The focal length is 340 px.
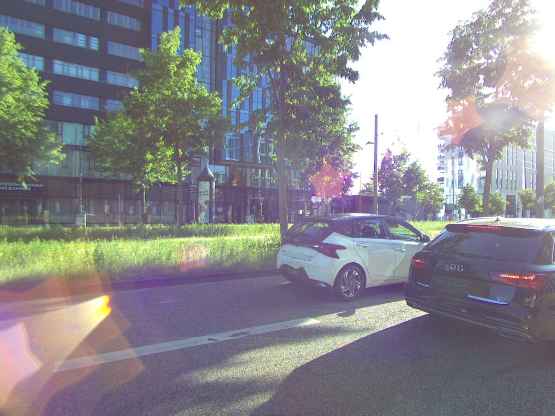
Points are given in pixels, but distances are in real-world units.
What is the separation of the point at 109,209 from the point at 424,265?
41.7 metres

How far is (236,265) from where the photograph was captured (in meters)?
7.62

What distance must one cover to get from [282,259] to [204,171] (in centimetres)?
2428

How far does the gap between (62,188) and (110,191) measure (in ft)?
15.4

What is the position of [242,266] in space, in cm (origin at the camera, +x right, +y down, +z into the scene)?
(-78, 127, 770)

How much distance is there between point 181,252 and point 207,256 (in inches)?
37.5

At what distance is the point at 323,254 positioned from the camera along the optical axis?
561 cm

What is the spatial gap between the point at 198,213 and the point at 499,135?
72.5 ft

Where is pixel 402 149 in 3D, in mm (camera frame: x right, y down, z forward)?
(16203, -7339, 44299)

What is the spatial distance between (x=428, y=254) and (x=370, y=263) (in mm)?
1595

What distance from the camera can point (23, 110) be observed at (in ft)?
75.7

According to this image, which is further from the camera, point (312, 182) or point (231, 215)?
point (231, 215)

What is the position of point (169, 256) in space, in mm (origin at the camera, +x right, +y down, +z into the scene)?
(-2449, 1049, 7722)

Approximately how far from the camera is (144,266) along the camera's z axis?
697 centimetres

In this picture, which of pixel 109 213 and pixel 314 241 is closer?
pixel 314 241

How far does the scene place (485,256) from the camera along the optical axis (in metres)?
3.79

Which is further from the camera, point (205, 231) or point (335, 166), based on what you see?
point (335, 166)

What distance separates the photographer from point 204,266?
292 inches

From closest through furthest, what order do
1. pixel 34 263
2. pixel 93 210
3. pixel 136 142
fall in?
pixel 34 263 → pixel 136 142 → pixel 93 210

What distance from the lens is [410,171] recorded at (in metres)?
29.0

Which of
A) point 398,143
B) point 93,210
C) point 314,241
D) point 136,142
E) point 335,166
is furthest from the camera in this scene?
point 398,143

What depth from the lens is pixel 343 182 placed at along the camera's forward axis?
3927cm

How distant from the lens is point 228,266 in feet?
24.9
